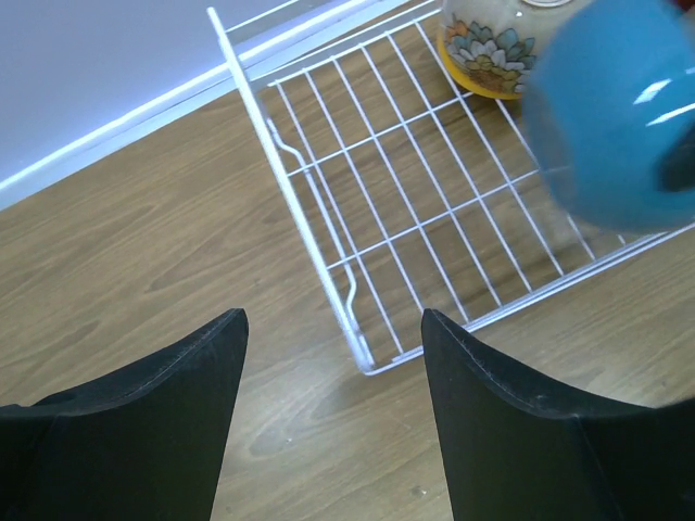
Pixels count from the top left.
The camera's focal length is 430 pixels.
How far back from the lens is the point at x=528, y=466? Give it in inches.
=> 2.5
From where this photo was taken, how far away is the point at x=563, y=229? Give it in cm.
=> 36.6
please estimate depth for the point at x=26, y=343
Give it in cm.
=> 38.1
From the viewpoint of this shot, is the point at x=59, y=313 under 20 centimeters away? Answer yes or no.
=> no
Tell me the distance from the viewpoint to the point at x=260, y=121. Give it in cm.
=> 25.0
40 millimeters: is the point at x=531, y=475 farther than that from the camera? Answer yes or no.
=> yes
